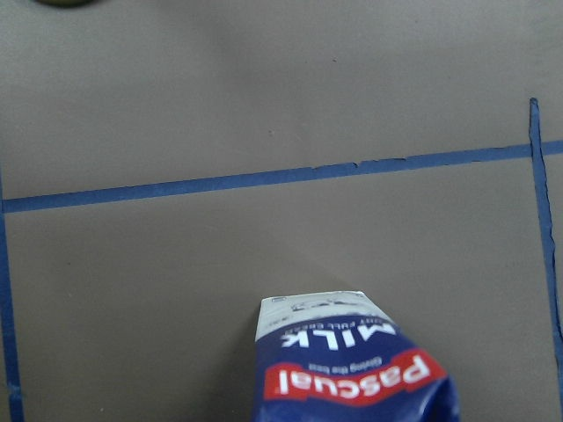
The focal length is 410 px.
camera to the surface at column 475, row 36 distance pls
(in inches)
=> 12.0 inches.
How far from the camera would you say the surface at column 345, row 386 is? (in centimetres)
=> 13.5 centimetres.
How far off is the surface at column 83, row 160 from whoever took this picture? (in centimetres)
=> 30.2 centimetres.
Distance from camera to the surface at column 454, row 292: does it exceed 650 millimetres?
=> No.
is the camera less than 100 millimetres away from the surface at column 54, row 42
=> No.
